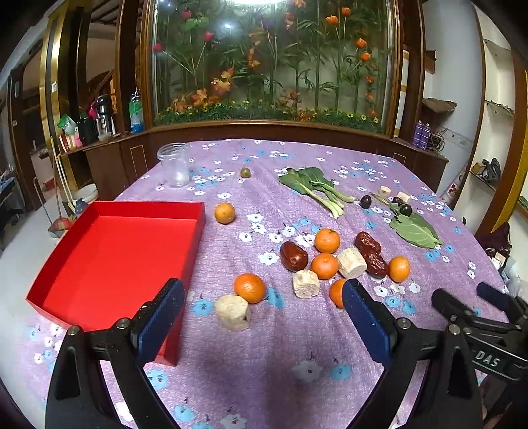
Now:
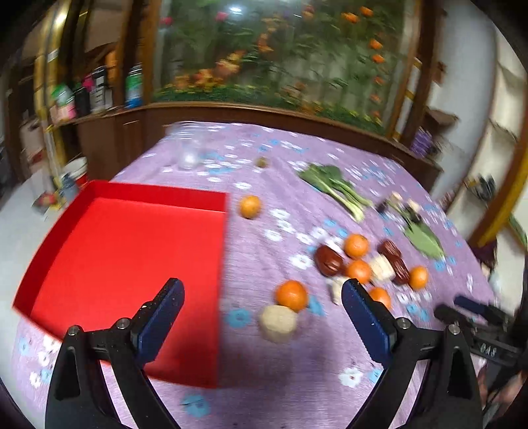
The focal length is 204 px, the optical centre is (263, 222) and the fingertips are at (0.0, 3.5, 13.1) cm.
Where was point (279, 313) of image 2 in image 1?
[230, 302]
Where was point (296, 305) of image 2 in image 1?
[251, 295]
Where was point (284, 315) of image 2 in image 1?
[235, 303]
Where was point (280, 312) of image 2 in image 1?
[231, 300]
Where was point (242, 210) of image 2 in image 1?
[216, 217]
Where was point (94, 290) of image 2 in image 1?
[94, 290]
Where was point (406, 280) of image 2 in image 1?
[382, 270]
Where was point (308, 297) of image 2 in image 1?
[267, 290]
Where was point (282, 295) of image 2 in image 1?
[237, 286]
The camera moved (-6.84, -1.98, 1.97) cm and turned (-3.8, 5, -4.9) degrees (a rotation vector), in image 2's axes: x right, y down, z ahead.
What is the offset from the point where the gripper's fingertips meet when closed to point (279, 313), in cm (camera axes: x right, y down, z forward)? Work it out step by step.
Match in image 1: (230, 302)
Lens distortion: small
With the camera's turn undone = (230, 302) rotated by (3.8, -5, 4.9) degrees = (206, 284)
Parallax in x = 206 - 279 = -73 px
Pixels from centre = 206 - 263 = -57 px
Depth = (focal length × move right - pixels from centre × move ahead) / parallax = (204 × (-6.84) - (-57) × 1.97) / (-73) = (-1395.36 - (-112.29)) / (-73) = -1283.07 / (-73) = 17.6 cm
Right of the camera ≈ 1.5 cm
Down from the camera ≈ 8.6 cm
Offset = (right, down, depth) - fingertips = (1.5, 8.6, 17.6) - (0.0, 3.5, 13.1) = (1.5, 5.1, 4.5) cm
Would the fingertips close on that exact spot? no
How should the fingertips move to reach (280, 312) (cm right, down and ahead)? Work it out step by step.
Match in image 1: (231, 300)
Lens distortion: small
With the camera's turn undone = (231, 300) rotated by (3.8, -5, 4.9) degrees = (207, 282)
Parallax in x = 207 - 280 = -73 px
Pixels from centre = 207 - 263 = -56 px
Depth = (focal length × move right - pixels from centre × move ahead) / parallax = (204 × (-6.84) - (-56) × 1.97) / (-73) = (-1395.36 - (-110.32)) / (-73) = -1285.04 / (-73) = 17.6 cm
Right of the camera ≈ 1.6 cm
Down from the camera ≈ 8.4 cm
Offset = (right, down, depth) - fingertips = (1.6, 8.4, 17.6) - (0.0, 3.5, 13.1) = (1.6, 4.9, 4.5) cm
Would the fingertips close on that exact spot? no
